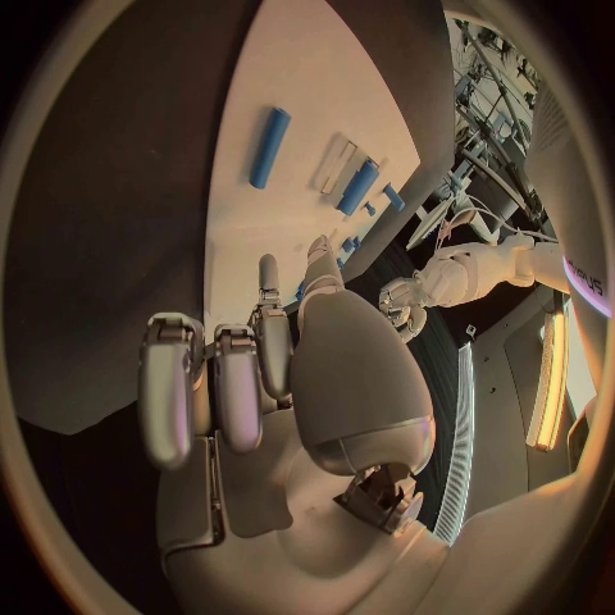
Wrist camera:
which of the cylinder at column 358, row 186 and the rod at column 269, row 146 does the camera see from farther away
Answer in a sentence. The cylinder is the farther one.
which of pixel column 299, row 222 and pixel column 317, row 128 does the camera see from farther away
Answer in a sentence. Pixel column 299, row 222 is the farther one.
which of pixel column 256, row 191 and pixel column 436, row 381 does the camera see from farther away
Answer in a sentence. Pixel column 436, row 381 is the farther one.
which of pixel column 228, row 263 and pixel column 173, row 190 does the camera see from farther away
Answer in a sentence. Pixel column 228, row 263 is the farther one.
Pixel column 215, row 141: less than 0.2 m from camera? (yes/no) Yes.
